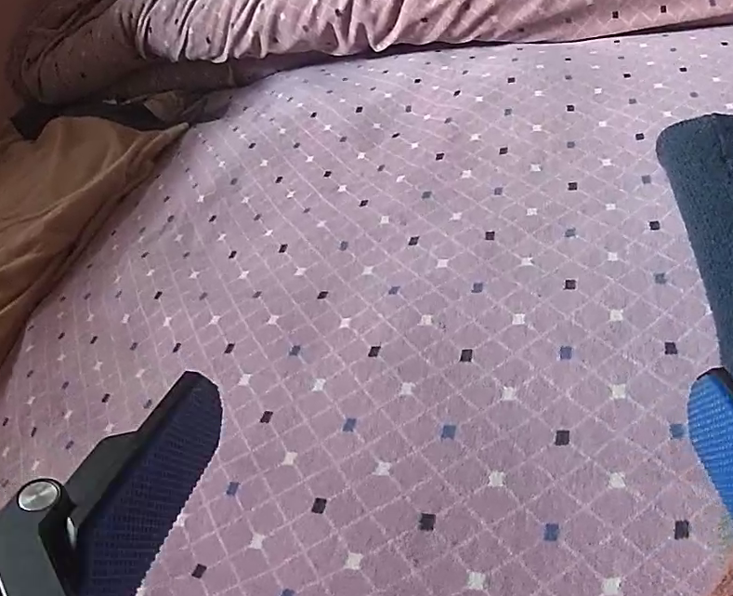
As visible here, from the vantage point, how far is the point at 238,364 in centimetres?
36.0

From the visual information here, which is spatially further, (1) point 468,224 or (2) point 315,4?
(2) point 315,4

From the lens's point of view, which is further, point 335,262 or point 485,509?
point 335,262

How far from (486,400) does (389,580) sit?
101 mm

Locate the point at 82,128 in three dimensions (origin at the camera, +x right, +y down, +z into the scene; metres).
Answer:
(-0.401, -0.216, 0.704)

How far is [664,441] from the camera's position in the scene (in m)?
0.222

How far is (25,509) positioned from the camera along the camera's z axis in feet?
0.236

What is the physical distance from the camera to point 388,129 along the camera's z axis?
0.519 meters

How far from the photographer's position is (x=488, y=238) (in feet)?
1.195

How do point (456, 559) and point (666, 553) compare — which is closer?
point (666, 553)

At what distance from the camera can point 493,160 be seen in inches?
16.64

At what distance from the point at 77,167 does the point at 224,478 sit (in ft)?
1.652

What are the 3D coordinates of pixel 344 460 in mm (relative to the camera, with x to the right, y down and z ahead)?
(-12, 80, 277)

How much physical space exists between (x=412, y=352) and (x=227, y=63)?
0.576m

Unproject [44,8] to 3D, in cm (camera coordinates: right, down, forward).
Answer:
(-60.2, -48.0, 82.1)

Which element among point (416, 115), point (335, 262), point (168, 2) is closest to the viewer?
point (335, 262)

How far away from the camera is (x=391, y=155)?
1.575 feet

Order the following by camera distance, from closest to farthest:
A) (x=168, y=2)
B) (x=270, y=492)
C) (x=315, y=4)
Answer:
(x=270, y=492) → (x=315, y=4) → (x=168, y=2)

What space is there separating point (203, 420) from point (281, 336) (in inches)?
9.95

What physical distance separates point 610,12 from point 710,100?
184mm

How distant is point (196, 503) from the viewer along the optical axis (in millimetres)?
287

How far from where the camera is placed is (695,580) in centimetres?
17.3

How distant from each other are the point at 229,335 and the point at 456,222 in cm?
17.2
